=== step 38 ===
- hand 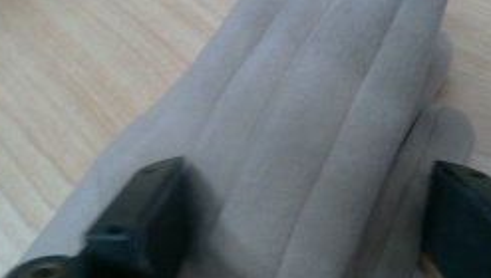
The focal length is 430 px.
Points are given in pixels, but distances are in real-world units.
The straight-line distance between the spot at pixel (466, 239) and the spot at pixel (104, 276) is 2.4 inches.
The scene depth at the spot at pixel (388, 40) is 3.5 inches.
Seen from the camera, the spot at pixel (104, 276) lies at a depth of 2.6 inches.
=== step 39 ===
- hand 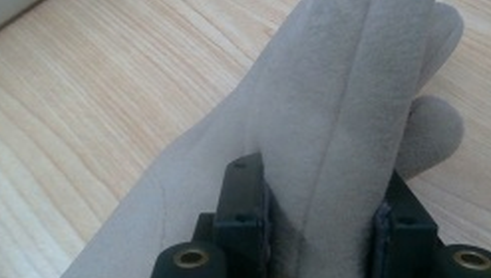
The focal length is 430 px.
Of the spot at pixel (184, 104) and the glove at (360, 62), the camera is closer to the glove at (360, 62).
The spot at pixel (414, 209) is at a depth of 3.0 inches.
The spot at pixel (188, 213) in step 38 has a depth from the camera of 3.6 inches.
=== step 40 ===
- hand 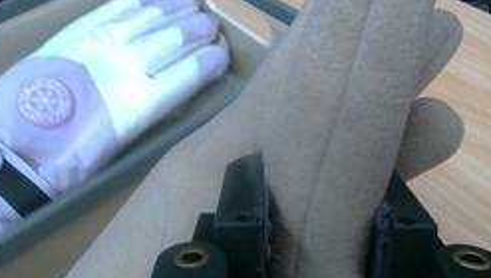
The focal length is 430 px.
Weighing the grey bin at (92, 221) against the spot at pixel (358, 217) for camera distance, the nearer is the spot at pixel (358, 217).
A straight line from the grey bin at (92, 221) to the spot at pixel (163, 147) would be 1.9 inches long.
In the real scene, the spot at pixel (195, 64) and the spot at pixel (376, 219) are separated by 8.8 inches, point to point.
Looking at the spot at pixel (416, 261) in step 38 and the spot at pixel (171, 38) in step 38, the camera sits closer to the spot at pixel (416, 261) in step 38.
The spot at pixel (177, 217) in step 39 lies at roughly 6.0 inches from the camera.
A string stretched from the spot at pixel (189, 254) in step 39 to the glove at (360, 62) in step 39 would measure 1.9 inches.
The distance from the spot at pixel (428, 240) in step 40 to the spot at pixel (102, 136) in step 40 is 8.4 inches.
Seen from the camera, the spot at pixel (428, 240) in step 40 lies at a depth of 2.8 inches.
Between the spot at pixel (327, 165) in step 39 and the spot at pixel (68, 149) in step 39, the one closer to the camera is the spot at pixel (327, 165) in step 39.
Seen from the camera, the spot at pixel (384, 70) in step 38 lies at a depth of 3.4 inches.
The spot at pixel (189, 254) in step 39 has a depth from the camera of 2.8 inches.
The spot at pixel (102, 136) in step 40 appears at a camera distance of 9.9 inches.
